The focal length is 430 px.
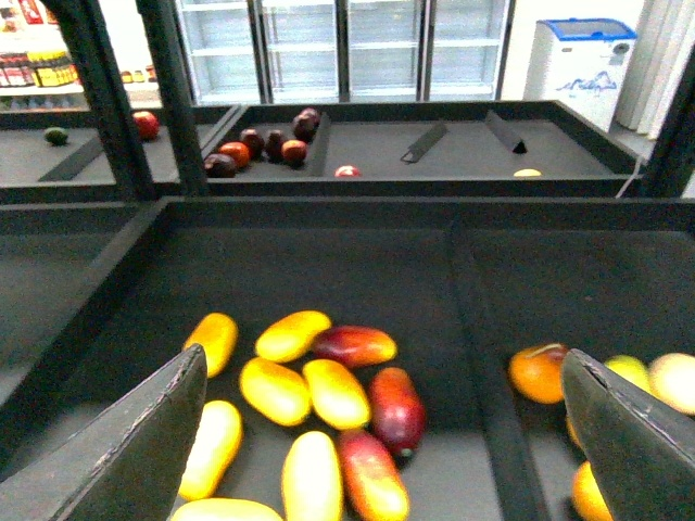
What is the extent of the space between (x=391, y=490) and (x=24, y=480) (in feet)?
1.414

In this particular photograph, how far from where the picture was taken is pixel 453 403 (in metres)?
0.570

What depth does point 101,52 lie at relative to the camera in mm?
796

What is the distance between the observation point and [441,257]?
86.8 centimetres

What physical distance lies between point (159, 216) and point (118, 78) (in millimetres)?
280

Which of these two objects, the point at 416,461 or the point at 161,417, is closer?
the point at 161,417

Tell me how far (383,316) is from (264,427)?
0.273 meters

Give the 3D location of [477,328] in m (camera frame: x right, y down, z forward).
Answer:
(0.193, 0.094, 0.646)

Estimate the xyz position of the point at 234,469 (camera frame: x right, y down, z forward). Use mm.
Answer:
(-133, 238, 501)

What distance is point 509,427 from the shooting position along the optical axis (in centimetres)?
48.6

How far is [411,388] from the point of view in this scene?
555 millimetres

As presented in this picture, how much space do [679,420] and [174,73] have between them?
39.14 inches

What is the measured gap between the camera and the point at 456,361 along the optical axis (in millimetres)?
636

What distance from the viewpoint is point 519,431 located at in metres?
0.471

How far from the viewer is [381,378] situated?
0.563 metres

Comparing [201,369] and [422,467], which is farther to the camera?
[422,467]

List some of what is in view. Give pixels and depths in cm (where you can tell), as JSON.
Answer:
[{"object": "avocado", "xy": [54, 135]}, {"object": "raised divider", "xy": [483, 359], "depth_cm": 59.1}]
